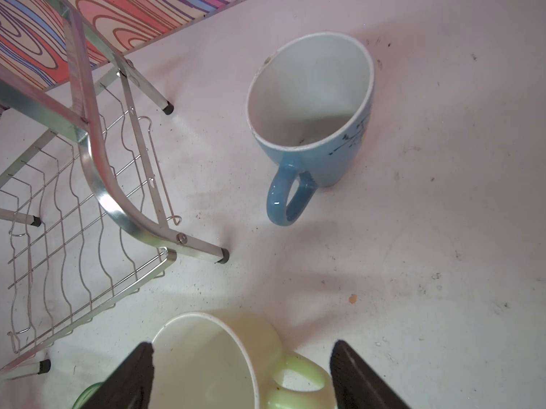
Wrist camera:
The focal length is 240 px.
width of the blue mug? about 7.7 centimetres
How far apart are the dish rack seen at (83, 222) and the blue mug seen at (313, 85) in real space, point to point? about 37.3 centimetres
